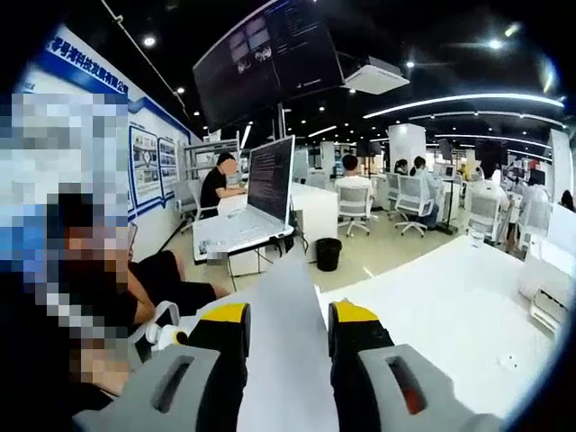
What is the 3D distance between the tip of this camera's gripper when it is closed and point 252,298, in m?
0.10

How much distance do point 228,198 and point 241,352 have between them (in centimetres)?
210.2

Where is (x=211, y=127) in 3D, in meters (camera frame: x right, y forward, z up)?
(-0.314, 0.660, 0.368)

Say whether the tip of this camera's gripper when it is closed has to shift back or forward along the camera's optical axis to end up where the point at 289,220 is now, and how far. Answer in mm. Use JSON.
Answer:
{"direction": "forward", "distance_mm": 358}

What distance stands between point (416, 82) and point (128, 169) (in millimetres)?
4685

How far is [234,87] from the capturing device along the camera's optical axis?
495mm

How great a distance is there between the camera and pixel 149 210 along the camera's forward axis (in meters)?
2.31

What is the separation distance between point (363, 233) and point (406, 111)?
3835 mm

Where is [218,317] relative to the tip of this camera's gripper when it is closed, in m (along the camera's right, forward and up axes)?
(-0.046, -0.048, 0.007)

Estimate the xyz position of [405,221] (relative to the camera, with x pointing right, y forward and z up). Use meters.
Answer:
(2.060, 2.903, -0.061)

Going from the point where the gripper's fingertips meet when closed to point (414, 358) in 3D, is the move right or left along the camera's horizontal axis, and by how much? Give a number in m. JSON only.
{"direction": "right", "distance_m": 0.037}

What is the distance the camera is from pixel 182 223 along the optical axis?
378.0 centimetres

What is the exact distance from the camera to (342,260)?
1.99 meters

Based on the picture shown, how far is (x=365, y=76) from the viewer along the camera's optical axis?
208.9 cm

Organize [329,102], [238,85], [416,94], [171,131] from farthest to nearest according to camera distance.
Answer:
[329,102]
[171,131]
[416,94]
[238,85]

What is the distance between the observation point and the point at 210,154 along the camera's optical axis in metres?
4.54

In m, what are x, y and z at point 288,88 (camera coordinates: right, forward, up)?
(0.000, 0.410, 0.336)

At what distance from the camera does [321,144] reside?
4703 mm

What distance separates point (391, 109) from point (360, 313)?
4889 mm

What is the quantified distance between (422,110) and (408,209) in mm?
3355

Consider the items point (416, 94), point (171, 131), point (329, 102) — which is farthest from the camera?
point (329, 102)

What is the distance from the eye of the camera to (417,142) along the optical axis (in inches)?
183.68

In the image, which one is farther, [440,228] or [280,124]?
[440,228]

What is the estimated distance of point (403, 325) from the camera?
295 mm

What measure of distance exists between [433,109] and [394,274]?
519.5 cm

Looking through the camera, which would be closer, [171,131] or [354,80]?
[354,80]

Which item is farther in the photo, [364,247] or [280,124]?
[364,247]
